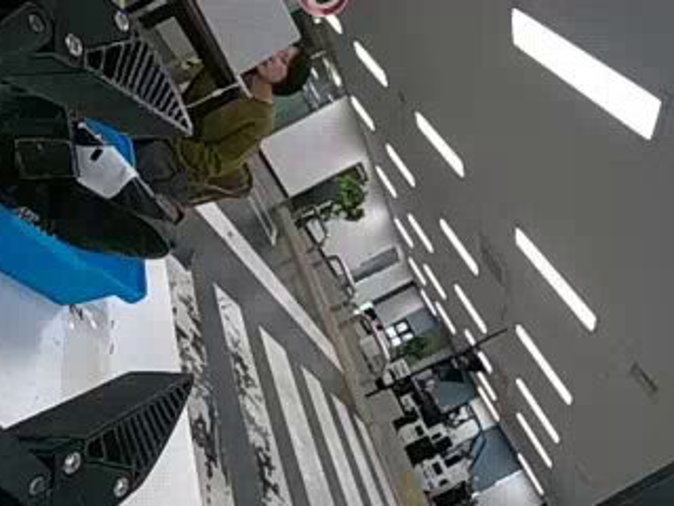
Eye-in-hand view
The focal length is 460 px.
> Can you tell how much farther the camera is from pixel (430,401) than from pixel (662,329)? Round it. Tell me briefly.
The range offset of pixel (430,401) beyond pixel (662,329) is 5.9 m.
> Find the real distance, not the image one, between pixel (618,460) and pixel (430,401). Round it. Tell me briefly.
distance from pixel (618,460) to pixel (430,401) is roughly 4.0 m
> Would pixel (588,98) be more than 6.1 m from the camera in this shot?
No.
